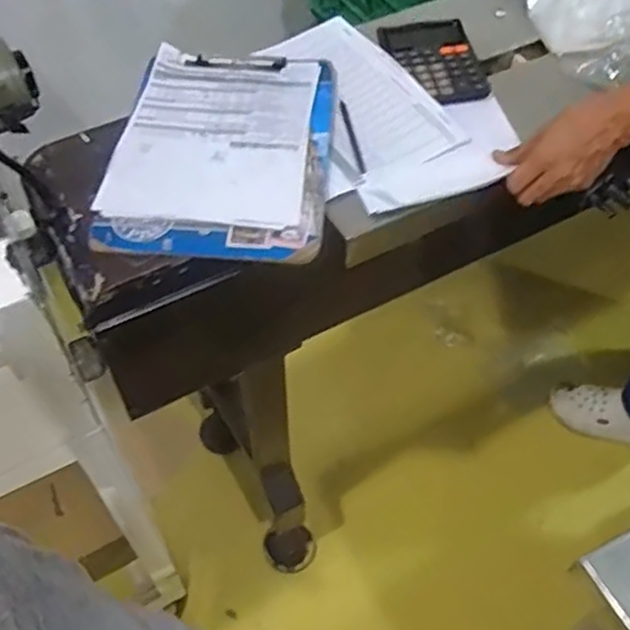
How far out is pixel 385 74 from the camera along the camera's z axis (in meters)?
0.935

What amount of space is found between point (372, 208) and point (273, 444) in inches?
23.25

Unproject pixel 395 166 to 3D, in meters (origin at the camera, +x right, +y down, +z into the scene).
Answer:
(0.094, -0.174, 0.838)

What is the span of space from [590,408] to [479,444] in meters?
0.265

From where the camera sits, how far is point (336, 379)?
1769 millimetres

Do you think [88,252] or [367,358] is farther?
[367,358]

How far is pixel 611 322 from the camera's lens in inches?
71.73

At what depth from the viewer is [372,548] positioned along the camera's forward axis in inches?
59.27

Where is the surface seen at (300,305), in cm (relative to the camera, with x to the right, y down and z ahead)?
(-1.9, -1.2, 90.4)

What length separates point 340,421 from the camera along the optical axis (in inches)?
67.90

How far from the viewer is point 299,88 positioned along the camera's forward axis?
91.7cm

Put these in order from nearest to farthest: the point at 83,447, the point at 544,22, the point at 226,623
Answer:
the point at 83,447
the point at 544,22
the point at 226,623

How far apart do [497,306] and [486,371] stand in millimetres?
191

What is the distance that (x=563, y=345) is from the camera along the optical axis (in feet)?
5.864

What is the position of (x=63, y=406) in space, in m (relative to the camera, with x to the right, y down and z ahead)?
(-0.274, 0.100, 0.776)

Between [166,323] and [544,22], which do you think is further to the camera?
[544,22]

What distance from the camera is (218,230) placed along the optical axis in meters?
0.768

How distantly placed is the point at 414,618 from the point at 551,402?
2.042 feet

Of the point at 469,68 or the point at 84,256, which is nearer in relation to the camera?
the point at 84,256

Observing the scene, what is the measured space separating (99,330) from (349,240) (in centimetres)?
28.9

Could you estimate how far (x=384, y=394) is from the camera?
1.758m

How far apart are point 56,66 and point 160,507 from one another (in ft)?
3.568

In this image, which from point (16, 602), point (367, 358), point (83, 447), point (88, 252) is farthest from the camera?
point (367, 358)
